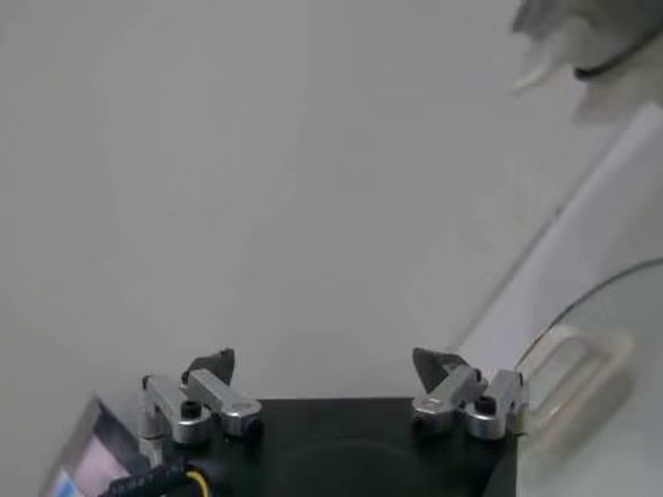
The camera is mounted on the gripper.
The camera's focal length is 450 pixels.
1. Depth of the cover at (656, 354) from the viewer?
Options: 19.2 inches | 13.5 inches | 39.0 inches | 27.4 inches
13.5 inches
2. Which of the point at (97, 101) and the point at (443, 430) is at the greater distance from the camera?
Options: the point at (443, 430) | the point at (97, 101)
the point at (97, 101)
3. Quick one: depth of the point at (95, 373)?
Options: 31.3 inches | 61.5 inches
31.3 inches
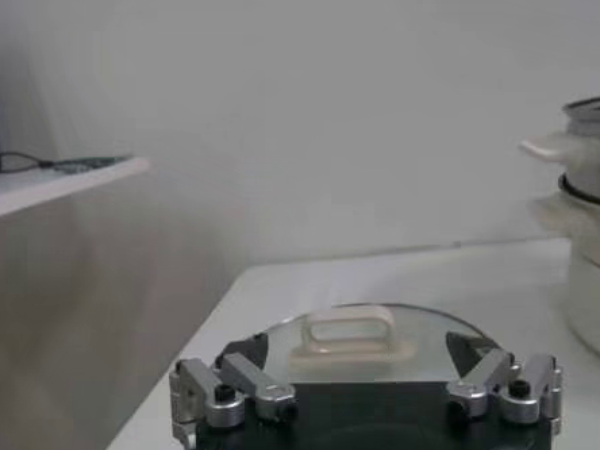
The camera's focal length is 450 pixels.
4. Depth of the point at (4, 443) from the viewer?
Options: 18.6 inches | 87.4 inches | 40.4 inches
40.4 inches
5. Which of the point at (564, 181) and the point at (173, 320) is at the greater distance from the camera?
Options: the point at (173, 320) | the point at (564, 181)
the point at (173, 320)
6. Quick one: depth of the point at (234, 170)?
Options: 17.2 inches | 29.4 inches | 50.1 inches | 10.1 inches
29.4 inches
